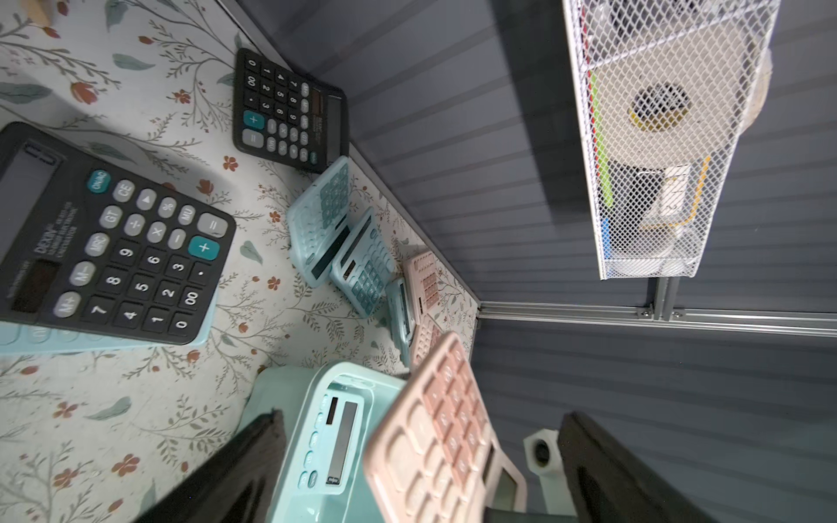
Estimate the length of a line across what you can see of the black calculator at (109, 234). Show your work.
True size ≈ 11.9 cm
Opposite edges: (96, 332), (119, 167)
Apparent size = √((119 − 96)² + (332 − 167)²) = 167 px
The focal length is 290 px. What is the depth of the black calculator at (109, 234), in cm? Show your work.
Depth = focal length × true size ÷ apparent size = 290 × 11.9 ÷ 167 = 20.7 cm
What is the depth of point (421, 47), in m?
0.37
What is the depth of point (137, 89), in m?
0.28
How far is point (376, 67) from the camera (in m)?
0.40
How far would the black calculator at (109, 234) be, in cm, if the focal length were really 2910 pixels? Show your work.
Depth = focal length × true size ÷ apparent size = 2910 × 11.9 ÷ 167 = 207.4 cm
